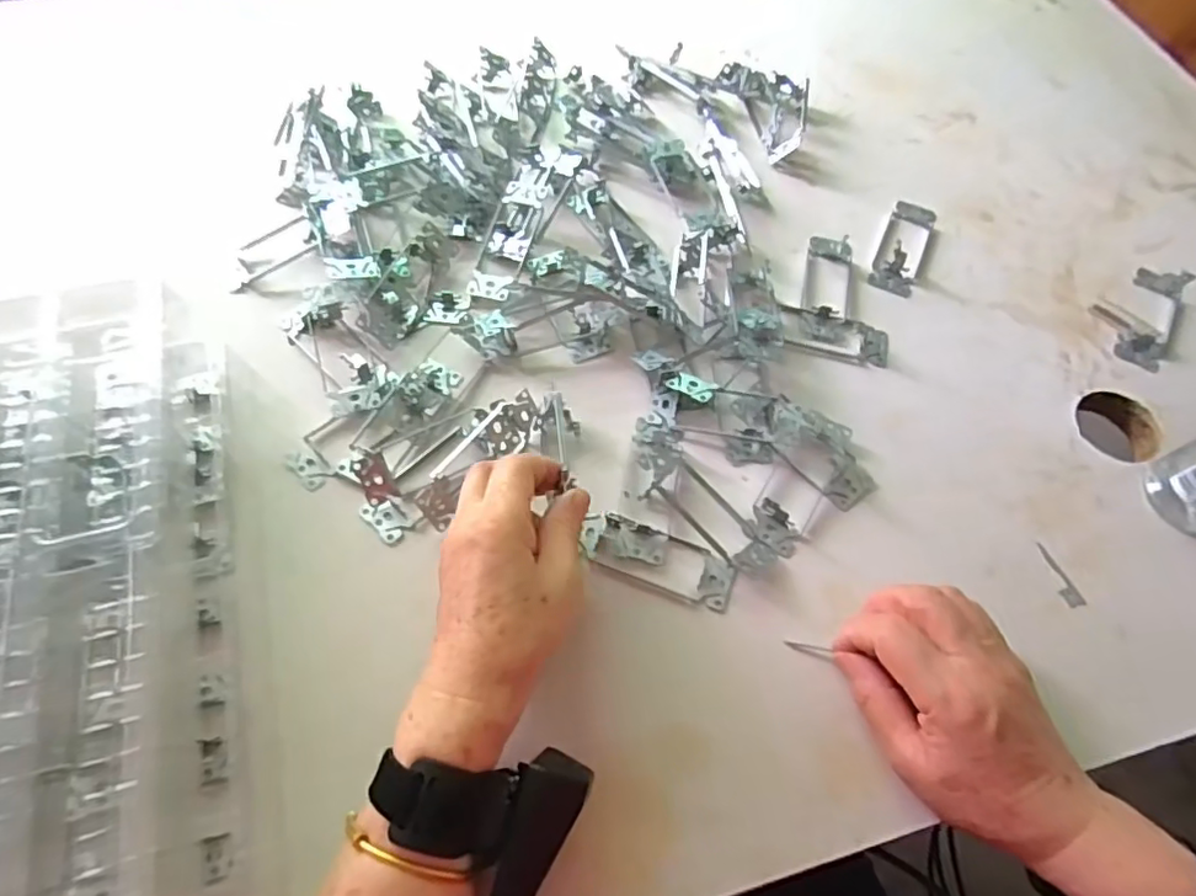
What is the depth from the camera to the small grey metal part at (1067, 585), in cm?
43.9
